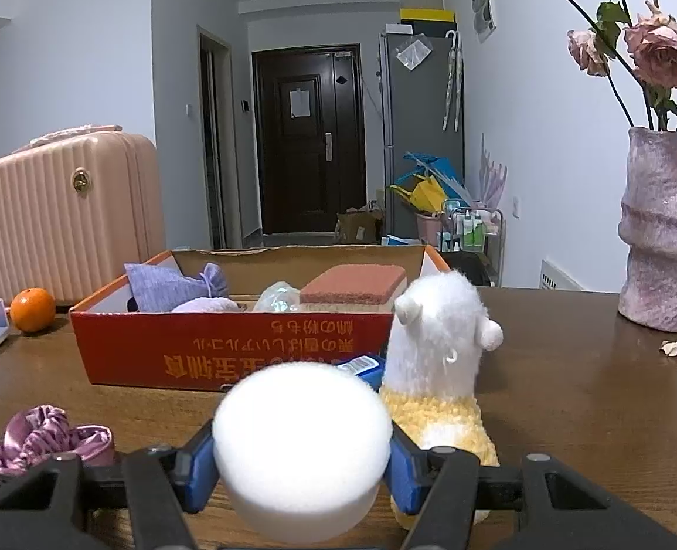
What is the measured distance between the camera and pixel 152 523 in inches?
2.32

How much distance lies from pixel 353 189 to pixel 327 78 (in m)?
1.290

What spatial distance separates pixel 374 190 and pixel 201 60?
2.313 metres

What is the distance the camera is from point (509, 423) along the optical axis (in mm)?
284

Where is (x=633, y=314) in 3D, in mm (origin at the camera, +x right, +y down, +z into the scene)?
(374, 37, 457)

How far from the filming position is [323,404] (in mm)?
113

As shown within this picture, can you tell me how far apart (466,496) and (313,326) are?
9.37 inches

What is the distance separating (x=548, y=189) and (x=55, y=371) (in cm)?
148.2

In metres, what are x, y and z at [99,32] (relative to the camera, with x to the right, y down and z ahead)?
(-1.572, -1.733, 2.333)

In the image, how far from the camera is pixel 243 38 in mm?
4219

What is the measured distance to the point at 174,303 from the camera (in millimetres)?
425

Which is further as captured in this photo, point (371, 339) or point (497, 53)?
point (497, 53)

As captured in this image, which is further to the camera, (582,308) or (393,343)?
(582,308)

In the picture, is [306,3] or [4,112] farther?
[306,3]

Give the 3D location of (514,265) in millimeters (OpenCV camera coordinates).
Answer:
(757, -53, 1778)

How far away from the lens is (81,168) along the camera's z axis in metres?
0.460

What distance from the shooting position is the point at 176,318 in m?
0.310

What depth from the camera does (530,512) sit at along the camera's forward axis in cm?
6.5

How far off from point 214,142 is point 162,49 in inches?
48.65

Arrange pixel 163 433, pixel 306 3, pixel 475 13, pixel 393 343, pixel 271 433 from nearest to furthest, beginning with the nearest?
pixel 271 433 < pixel 393 343 < pixel 163 433 < pixel 475 13 < pixel 306 3

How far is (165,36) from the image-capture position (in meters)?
2.535

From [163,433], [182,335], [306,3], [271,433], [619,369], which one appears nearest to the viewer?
[271,433]

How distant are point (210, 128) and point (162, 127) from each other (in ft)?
3.399
